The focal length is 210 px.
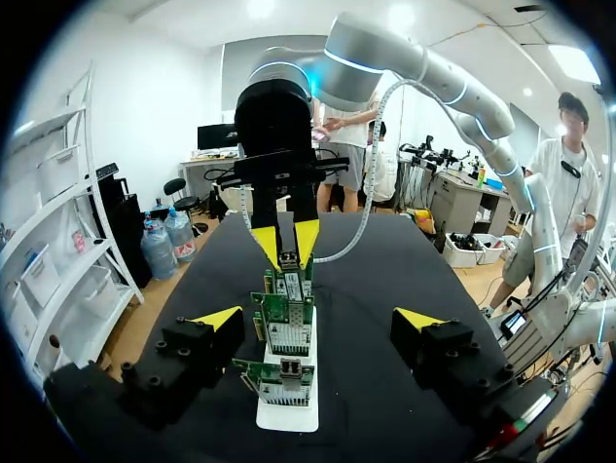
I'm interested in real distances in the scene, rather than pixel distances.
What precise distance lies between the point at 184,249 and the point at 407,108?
331.7 centimetres

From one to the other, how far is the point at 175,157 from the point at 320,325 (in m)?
2.79

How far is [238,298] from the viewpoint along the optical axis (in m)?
0.38

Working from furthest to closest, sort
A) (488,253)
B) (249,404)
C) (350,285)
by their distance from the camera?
(488,253), (350,285), (249,404)

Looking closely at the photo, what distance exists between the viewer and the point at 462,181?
159.1cm

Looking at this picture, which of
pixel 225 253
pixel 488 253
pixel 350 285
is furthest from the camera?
pixel 488 253

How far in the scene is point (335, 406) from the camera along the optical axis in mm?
197

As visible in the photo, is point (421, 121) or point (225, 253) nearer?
point (225, 253)

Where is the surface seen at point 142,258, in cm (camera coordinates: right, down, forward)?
(-138.1, 21.6, 128.3)

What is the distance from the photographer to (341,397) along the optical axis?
0.21 meters

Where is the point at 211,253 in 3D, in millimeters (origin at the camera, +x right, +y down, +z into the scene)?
(-257, 58, 501)

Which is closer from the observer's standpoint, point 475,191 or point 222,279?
point 222,279

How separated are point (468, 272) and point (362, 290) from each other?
1808mm

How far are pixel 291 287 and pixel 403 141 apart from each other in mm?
3130

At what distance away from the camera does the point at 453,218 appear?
160.5 centimetres

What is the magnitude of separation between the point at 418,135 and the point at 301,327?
3234mm

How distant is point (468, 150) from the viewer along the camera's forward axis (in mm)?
2164

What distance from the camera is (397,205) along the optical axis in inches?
98.83

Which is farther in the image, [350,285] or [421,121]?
[421,121]

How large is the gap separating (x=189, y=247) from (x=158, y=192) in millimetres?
950

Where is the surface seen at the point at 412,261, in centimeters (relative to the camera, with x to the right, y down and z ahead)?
(27.1, 7.8, 48.2)

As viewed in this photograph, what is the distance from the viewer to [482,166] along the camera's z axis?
1.99m

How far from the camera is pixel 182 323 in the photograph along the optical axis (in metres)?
0.07
